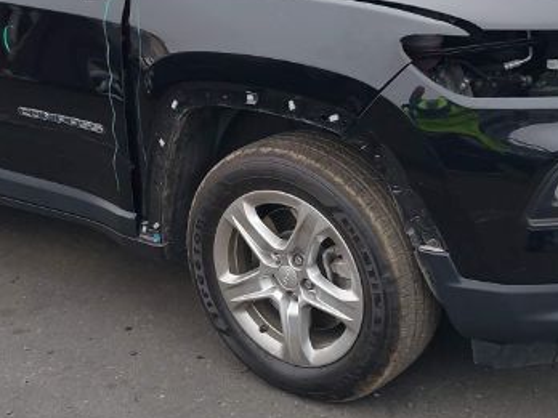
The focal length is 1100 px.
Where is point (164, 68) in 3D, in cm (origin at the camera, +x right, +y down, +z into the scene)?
(-35, -43, 335)

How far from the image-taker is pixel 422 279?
123 inches

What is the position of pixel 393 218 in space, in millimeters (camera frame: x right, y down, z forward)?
(319, 26, 3086)

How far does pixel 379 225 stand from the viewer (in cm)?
306

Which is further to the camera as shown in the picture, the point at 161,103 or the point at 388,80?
the point at 161,103

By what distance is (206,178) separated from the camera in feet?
11.2

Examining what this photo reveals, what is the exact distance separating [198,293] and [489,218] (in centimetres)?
133

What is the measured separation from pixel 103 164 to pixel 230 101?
2.10 feet

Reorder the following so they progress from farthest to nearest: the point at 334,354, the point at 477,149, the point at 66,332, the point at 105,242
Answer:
the point at 105,242 > the point at 66,332 > the point at 334,354 > the point at 477,149

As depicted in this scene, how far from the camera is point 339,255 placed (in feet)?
10.8

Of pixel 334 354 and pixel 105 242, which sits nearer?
pixel 334 354

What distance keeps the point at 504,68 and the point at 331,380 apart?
1.09 meters

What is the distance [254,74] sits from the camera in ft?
10.3

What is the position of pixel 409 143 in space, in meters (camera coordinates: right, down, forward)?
(0.34, -0.17, 2.90)

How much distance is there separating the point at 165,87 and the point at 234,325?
79 cm

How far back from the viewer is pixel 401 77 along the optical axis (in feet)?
9.44

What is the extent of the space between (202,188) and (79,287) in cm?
119

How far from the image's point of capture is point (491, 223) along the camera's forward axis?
9.44 feet

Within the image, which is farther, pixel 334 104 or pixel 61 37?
pixel 61 37

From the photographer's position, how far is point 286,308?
3383 millimetres

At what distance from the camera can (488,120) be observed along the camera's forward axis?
2797 mm

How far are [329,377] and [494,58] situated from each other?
1.09 meters

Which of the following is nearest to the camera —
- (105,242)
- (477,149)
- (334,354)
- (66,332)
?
(477,149)
